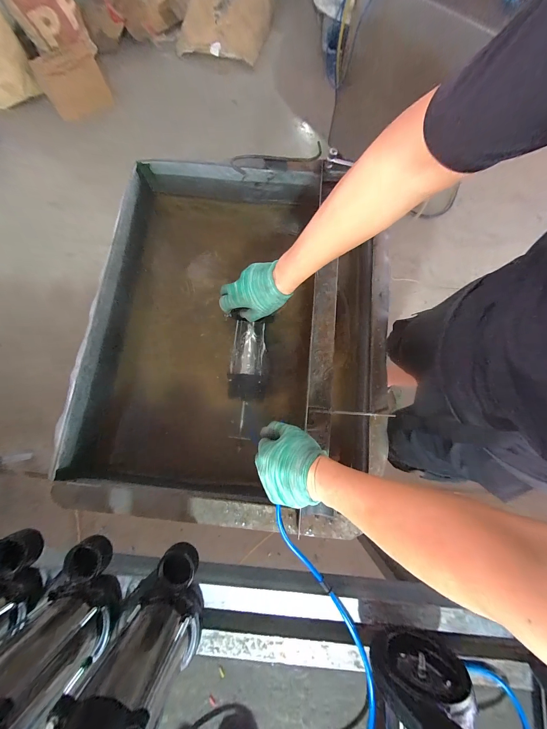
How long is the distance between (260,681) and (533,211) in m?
2.238

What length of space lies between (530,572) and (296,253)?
0.428m

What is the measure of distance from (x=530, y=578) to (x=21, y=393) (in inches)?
73.88

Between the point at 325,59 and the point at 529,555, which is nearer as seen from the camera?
the point at 529,555

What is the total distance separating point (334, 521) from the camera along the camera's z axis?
1.452ft

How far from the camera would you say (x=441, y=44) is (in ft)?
3.481

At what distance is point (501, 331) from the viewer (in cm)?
29.4

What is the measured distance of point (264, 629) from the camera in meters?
0.413

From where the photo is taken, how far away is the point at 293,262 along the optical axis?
435mm

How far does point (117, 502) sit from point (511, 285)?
630mm

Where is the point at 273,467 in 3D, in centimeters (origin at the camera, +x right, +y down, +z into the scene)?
(0.0, 15.1, 38.2)

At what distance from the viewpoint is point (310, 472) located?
1.216 ft

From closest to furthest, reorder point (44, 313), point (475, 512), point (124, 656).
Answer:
point (475, 512)
point (124, 656)
point (44, 313)

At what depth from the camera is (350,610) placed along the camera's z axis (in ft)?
1.370

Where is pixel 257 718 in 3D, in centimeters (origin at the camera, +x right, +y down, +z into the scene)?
(-2.4, 53.3, 39.4)

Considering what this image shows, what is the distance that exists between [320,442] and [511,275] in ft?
1.164

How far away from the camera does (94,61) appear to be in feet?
5.554

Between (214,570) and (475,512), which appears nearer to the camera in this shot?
(475,512)

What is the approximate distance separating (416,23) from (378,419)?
1521 mm

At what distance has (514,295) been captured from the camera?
273mm

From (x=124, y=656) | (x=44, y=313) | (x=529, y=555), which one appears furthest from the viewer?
(x=44, y=313)

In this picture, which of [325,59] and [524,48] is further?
[325,59]

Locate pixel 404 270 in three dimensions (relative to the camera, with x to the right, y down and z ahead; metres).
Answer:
(0.738, -0.527, 1.468)
